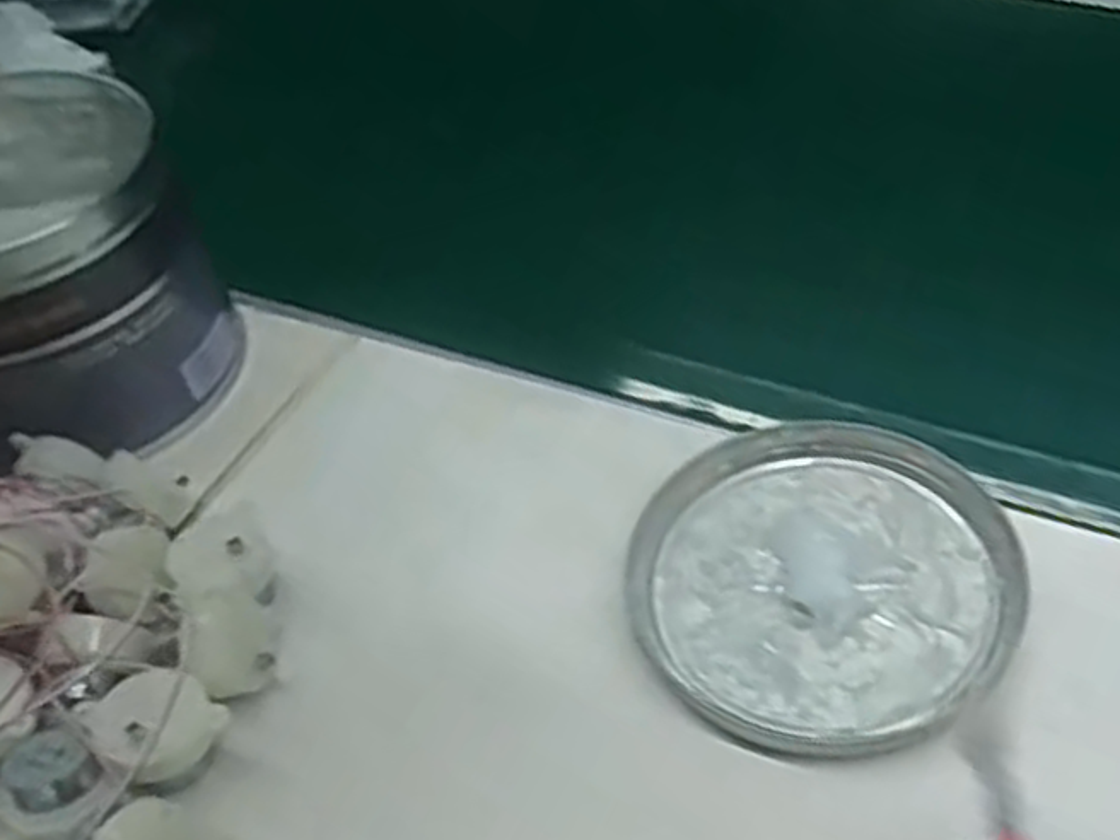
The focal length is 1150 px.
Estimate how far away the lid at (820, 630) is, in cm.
39.3
